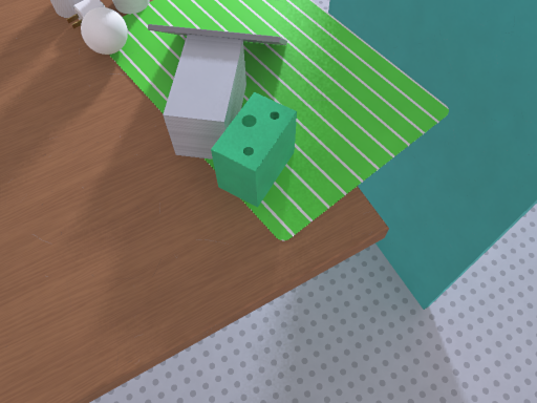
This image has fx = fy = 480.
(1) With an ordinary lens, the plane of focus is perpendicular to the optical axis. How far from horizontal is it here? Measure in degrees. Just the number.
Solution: 28
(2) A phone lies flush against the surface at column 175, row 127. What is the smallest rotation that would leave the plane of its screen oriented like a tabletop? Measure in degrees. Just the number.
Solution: 90
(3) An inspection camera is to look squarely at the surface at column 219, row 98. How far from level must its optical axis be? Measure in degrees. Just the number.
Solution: 90
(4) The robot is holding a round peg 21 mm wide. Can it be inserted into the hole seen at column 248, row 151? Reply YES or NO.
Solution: NO
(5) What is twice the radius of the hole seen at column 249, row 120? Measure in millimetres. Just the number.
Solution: 14
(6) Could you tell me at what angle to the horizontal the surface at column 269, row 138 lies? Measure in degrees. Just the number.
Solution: 1
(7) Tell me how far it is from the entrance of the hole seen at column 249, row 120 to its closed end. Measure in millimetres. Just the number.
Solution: 8
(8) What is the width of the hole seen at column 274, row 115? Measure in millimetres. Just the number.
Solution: 10
